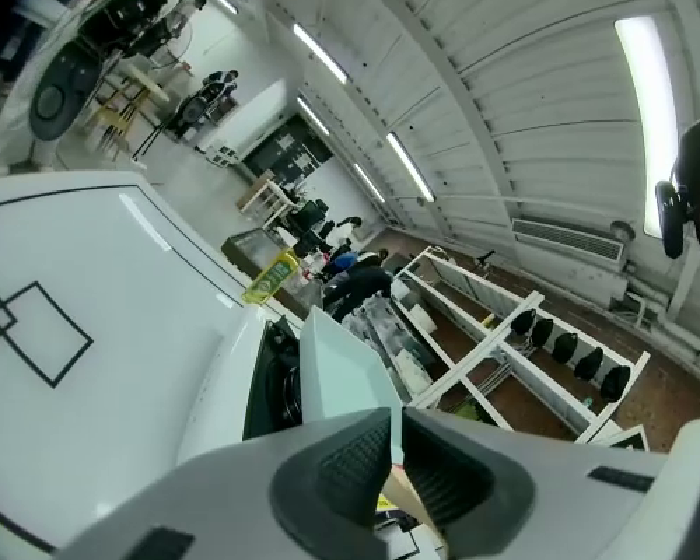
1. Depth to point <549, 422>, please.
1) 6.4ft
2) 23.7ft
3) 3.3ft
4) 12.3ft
3
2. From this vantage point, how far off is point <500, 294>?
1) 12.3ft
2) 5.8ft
2
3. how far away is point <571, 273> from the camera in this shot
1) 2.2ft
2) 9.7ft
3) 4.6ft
3
